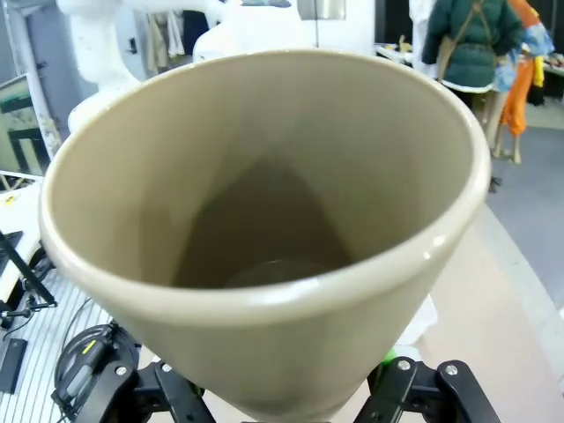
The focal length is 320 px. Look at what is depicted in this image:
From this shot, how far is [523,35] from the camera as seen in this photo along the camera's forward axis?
1303 millimetres

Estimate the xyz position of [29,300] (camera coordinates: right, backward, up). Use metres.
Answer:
(-0.618, -0.590, -0.185)

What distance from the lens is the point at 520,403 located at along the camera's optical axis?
29.2cm

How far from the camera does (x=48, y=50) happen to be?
119.67 inches

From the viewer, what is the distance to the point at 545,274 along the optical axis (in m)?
1.402

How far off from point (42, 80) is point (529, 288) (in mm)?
5620

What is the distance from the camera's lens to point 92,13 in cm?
48.3

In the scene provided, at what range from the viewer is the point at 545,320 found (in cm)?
119.1

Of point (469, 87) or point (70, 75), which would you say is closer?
point (469, 87)

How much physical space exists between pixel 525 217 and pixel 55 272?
2557 mm

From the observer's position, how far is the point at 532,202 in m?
1.890

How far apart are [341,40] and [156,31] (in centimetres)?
219.5

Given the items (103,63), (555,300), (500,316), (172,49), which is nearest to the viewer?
(500,316)

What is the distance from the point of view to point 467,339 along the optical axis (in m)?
0.384

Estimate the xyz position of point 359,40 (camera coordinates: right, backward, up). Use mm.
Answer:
(953, -3460, 2272)

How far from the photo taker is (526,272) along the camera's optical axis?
4.712 feet

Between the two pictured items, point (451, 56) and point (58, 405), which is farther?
point (451, 56)

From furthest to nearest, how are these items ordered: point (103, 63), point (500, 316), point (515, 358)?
point (103, 63) > point (500, 316) > point (515, 358)

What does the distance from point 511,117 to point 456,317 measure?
262.0 centimetres

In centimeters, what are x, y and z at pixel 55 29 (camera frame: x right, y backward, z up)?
(-302.6, -288.6, 257.8)

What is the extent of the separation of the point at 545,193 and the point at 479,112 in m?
0.921

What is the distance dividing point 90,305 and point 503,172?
9.260 ft
